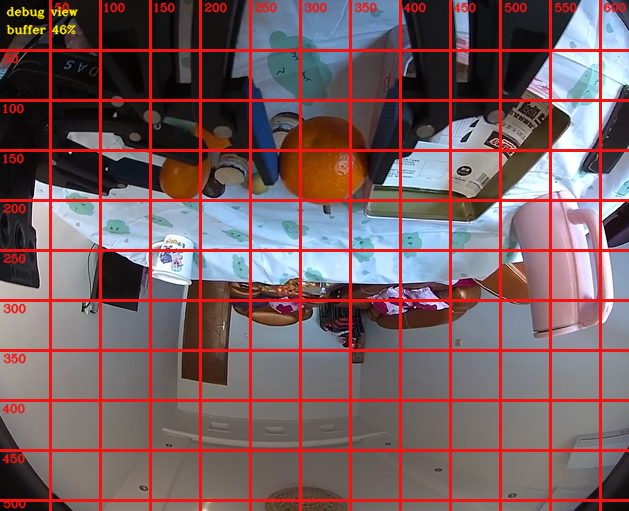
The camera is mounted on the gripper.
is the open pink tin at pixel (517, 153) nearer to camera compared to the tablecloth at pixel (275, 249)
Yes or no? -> Yes.
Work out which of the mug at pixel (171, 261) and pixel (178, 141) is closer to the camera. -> Pixel (178, 141).
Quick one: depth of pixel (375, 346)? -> 4.204 m.
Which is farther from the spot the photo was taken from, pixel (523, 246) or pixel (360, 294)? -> Pixel (360, 294).
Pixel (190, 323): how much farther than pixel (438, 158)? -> 3.778 m.
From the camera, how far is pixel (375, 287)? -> 2.827 m.
